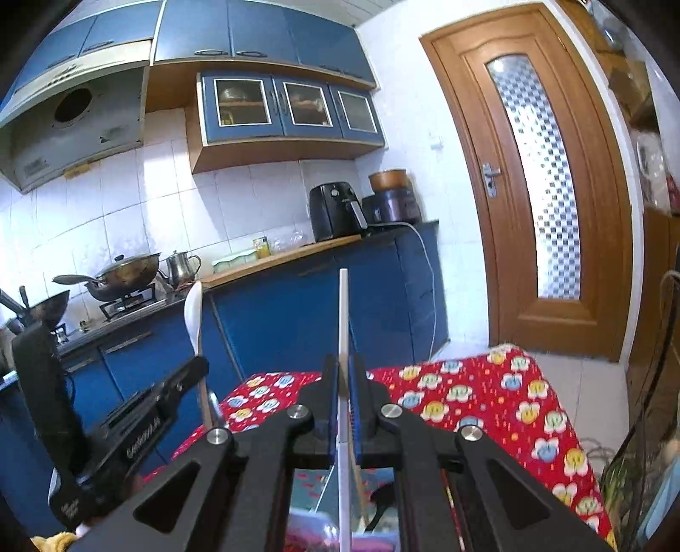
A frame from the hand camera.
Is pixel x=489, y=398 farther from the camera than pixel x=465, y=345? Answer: No
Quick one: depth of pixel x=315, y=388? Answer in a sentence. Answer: Looking through the camera, pixel x=315, y=388 is about 94 millimetres away.
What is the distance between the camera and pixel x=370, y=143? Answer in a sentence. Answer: Pixel x=370, y=143 sits 1345 millimetres from the camera.
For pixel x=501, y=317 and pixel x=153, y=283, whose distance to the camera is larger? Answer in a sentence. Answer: Checking pixel x=501, y=317 against pixel x=153, y=283, the farther from the camera turns out to be pixel x=501, y=317.
